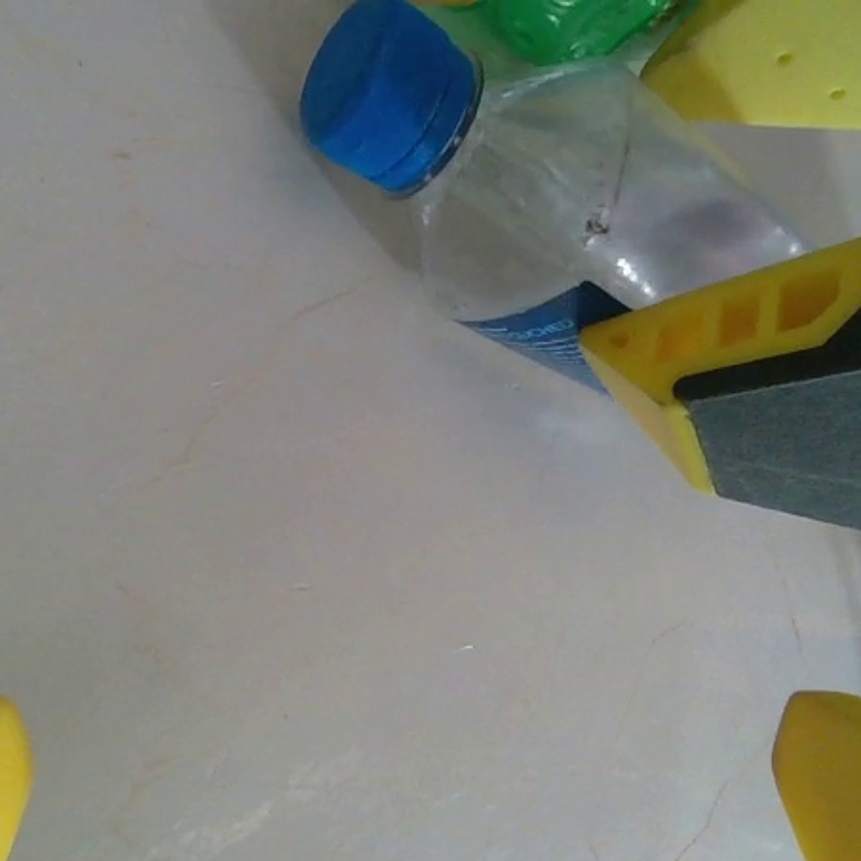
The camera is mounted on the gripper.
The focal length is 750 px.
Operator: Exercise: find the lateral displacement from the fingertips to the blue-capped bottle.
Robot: right: 3.0 centimetres
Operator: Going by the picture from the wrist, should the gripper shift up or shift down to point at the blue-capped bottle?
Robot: up
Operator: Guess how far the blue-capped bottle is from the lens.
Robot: 14.0 centimetres
